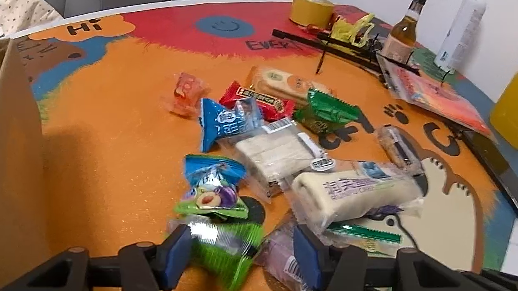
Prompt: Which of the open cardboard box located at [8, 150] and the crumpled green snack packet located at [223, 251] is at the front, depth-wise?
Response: open cardboard box

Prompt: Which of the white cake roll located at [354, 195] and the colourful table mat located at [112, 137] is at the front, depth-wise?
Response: white cake roll

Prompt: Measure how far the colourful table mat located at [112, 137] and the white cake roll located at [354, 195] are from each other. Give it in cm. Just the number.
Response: 20.3

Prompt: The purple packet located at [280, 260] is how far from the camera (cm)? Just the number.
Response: 18.7

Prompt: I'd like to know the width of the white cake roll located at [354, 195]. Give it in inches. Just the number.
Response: 1.8

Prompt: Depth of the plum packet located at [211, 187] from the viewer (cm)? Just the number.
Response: 20.8

